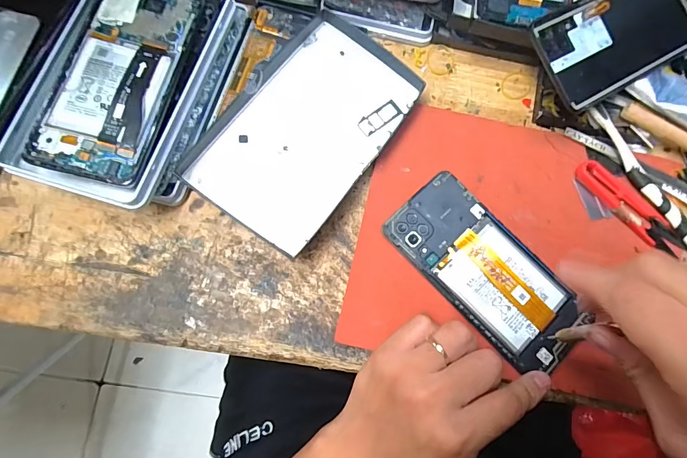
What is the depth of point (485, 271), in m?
0.290
